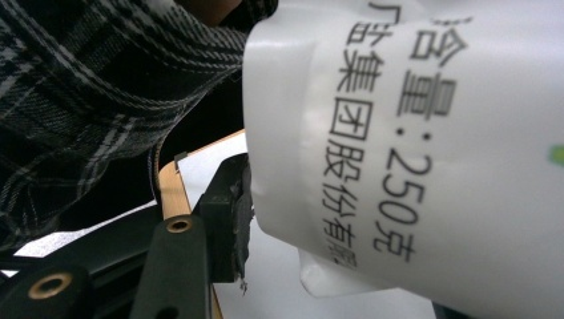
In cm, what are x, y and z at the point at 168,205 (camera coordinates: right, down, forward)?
(-14.4, 5.9, 36.8)

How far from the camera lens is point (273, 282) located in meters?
0.21

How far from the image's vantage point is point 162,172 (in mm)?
435

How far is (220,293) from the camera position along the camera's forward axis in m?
0.22

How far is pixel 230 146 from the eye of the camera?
391mm

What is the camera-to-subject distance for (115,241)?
35.4 cm

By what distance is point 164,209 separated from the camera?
368 millimetres

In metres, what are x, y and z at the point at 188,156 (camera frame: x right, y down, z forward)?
(-0.132, -0.004, 0.408)

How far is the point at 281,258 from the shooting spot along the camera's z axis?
0.741 feet

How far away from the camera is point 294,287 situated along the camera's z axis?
0.21 m

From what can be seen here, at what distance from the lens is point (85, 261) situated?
0.34m
